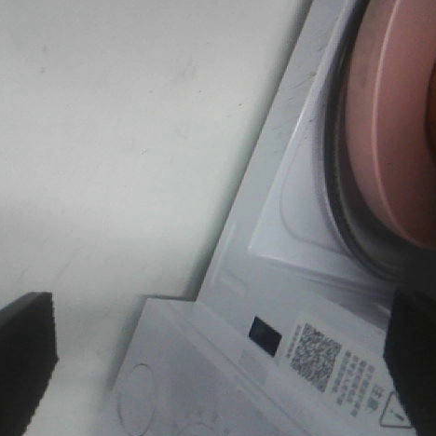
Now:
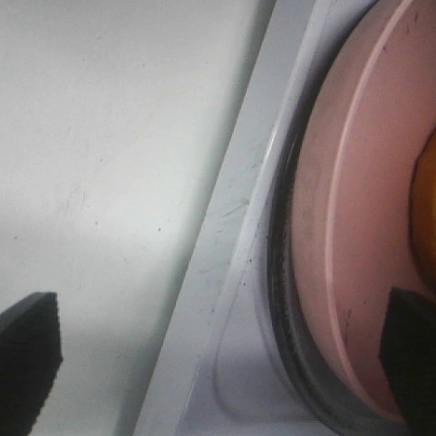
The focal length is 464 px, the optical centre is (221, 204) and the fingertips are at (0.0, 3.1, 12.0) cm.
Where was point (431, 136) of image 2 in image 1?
out of view
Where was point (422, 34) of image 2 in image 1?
out of view
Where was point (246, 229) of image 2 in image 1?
[312, 94]
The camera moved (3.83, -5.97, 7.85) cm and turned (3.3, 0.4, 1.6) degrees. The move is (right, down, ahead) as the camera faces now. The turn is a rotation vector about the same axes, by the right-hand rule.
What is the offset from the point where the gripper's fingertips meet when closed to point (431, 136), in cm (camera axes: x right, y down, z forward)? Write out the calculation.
Match in image 1: out of view, so can't triangulate
Depth ≈ 24.8 cm
Right of the camera = (x − centre x) × depth ÷ focal length = (431 − 221) × 24.8 ÷ 464 = 11.2 cm
Down from the camera = (y − centre y) × depth ÷ focal length = (136 − 204) × 24.8 ÷ 464 = -3.6 cm
Offset = (right, down, depth) − fingertips = (11.2, -3.6, 24.8) − (0.0, 3.1, 12.0) = (11.2, -6.7, 12.8) cm
Between the fingers? no
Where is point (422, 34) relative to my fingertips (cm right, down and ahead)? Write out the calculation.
Match in image 1: out of view, so can't triangulate
Depth ≈ 22.7 cm
Right of the camera ≈ 9.7 cm
Down from the camera ≈ -8.2 cm
Offset = (right, down, depth) − fingertips = (9.7, -8.2, 22.7) − (0.0, 3.1, 12.0) = (9.7, -11.3, 10.7) cm
Between the fingers? no
